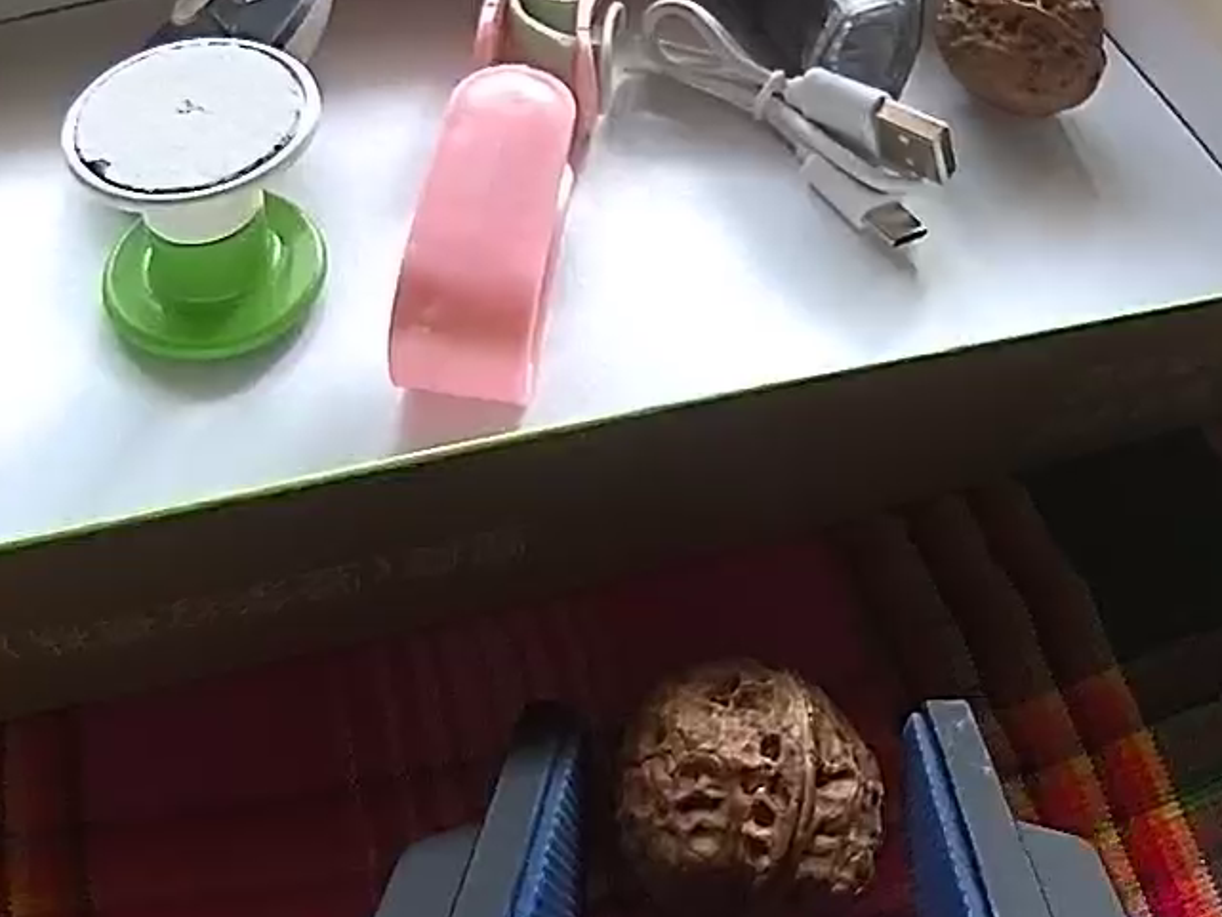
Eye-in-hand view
Operator: If a reach ended at the pink clip instead of the wrinkled walnut, which way must the arm go to fix it, left or right? Return JSON.
Robot: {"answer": "right"}
Operator: Facing the camera, which way do I nudge the pink clip so it gets nearer the wrinkled walnut, my right or left? Return JSON.
Robot: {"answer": "left"}
